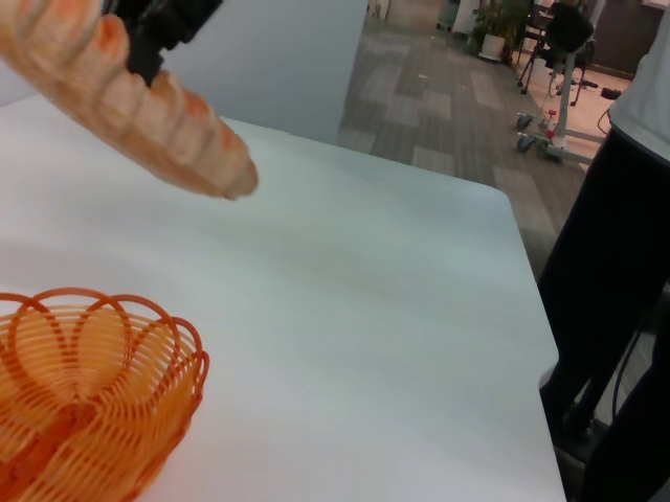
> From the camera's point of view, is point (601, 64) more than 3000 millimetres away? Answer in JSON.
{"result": true}
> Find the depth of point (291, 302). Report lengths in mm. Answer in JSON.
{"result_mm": 456}
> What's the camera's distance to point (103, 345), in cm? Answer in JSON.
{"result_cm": 34.0}
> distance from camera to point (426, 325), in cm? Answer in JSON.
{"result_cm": 46.8}
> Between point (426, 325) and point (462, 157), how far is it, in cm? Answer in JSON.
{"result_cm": 276.5}
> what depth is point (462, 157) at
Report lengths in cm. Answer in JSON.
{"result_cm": 312.0}
